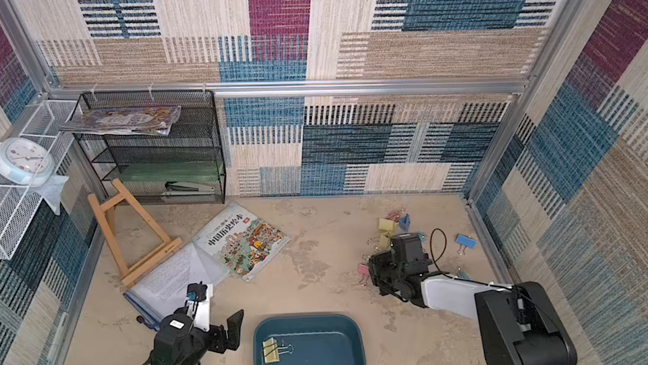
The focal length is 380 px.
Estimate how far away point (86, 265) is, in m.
1.136
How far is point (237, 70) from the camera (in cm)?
93.3
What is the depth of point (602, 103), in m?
0.765
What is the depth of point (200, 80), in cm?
94.9
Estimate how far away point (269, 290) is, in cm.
103.1
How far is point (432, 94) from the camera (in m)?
0.999
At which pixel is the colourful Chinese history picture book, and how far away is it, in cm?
(240, 242), 111.5 cm
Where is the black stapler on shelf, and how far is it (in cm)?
(172, 187), 112.5 cm
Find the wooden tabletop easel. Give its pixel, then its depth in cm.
(168, 246), 105.3 cm
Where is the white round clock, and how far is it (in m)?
(25, 161), 0.764 m
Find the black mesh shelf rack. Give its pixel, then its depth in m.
(184, 165), 1.115 m
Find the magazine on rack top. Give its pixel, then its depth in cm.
(136, 120), 88.2 cm
